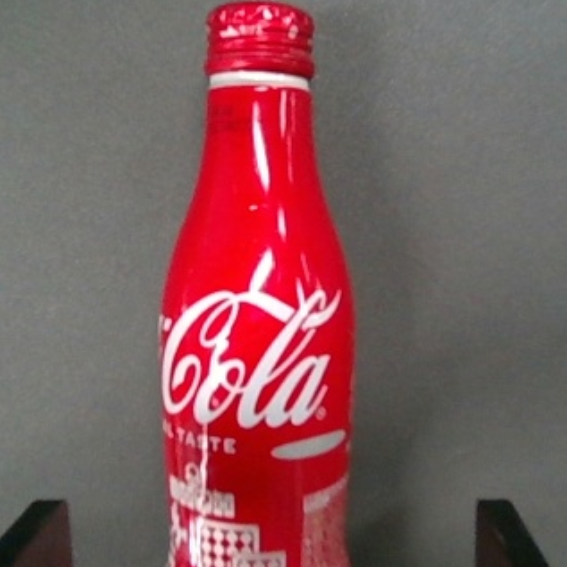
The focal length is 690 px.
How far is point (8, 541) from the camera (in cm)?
12.1
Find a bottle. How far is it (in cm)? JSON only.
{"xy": [258, 324], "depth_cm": 16.3}
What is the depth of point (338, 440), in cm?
17.7
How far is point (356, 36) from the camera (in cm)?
20.4
